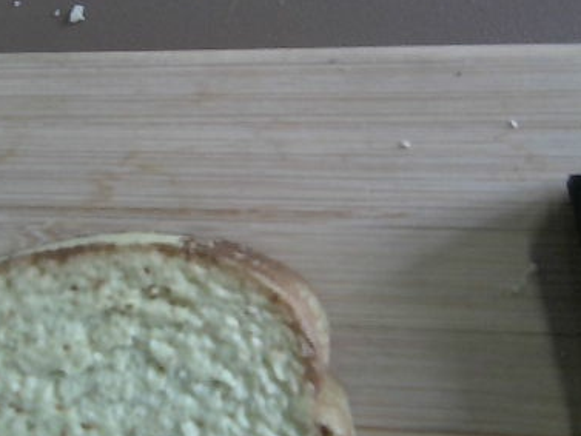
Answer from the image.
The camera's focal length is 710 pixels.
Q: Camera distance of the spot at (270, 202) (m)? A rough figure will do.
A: Approximately 0.17 meters.
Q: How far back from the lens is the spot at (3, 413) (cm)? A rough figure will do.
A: Approximately 15 centimeters.
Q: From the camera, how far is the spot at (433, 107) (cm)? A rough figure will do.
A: Approximately 16 centimeters.
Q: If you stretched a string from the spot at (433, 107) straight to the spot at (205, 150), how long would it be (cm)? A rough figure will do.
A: Approximately 5 centimeters.
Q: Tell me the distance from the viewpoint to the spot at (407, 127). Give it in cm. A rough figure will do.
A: Approximately 17 centimeters.
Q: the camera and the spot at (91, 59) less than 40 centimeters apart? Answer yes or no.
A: Yes.
